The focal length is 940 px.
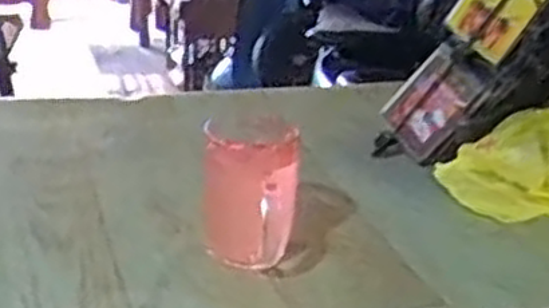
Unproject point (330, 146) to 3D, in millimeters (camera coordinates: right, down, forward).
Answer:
(60, -8, 1038)

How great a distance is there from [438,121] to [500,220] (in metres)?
0.129

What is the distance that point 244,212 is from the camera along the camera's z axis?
74.5cm

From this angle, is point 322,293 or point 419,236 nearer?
point 322,293

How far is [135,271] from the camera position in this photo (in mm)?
759

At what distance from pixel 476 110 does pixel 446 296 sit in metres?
0.264

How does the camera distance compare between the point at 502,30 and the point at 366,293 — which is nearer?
the point at 366,293

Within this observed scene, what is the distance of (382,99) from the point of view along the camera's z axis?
1.107 meters

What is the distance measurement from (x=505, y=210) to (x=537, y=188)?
40mm

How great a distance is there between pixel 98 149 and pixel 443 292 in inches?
15.12

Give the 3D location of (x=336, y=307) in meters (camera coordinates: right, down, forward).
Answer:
(0.047, 0.117, 0.725)

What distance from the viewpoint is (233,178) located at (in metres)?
0.740

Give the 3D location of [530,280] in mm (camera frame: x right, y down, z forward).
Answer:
(205, 102, 781)

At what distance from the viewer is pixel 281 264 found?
0.800m

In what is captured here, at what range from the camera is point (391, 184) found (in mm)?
966

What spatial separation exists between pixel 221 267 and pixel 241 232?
0.140 ft

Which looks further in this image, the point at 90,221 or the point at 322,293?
the point at 90,221

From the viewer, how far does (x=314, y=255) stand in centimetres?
80.9

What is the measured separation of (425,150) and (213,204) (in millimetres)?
309

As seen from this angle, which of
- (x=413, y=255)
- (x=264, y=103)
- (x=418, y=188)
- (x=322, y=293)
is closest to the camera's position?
(x=322, y=293)

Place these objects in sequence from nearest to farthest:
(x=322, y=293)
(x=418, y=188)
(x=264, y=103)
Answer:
(x=322, y=293) → (x=418, y=188) → (x=264, y=103)

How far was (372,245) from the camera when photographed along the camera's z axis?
0.839 meters

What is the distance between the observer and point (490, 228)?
2.877 ft
